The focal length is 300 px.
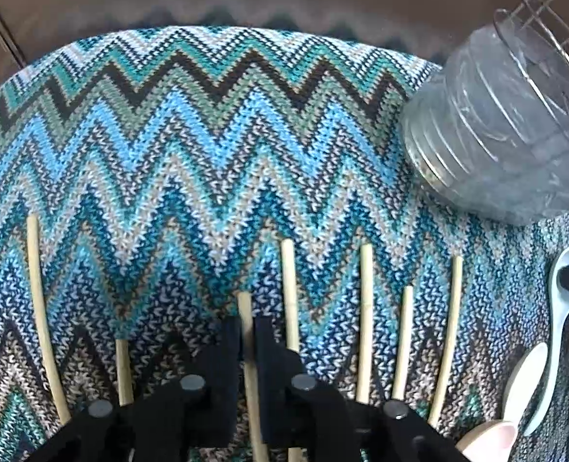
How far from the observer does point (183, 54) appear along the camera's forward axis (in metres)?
0.152

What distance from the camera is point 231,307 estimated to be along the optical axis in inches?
4.77

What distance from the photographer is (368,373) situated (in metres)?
0.121

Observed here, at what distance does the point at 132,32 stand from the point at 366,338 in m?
0.234

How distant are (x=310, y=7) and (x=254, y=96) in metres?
0.091

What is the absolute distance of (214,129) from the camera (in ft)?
0.464

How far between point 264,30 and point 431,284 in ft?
0.616

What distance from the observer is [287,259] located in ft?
0.424

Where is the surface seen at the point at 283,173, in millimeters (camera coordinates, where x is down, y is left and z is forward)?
(-28, 0, 142)

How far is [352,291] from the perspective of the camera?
0.133m

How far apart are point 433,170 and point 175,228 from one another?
0.432ft

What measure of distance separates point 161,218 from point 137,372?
69mm

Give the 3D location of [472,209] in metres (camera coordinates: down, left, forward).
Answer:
(-0.014, -0.113, 0.152)

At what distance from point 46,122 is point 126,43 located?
2.93 inches

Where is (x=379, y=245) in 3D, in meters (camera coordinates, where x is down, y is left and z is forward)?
(0.007, -0.047, 0.142)

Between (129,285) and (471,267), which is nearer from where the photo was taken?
(129,285)

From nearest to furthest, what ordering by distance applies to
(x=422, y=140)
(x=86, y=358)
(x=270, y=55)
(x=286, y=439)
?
(x=286, y=439) → (x=86, y=358) → (x=422, y=140) → (x=270, y=55)

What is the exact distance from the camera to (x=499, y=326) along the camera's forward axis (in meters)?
0.146

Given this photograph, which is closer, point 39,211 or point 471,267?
point 39,211

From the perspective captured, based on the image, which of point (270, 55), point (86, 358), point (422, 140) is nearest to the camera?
point (86, 358)

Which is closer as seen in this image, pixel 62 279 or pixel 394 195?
pixel 62 279

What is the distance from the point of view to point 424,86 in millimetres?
137

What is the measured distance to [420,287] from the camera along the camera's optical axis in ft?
0.460
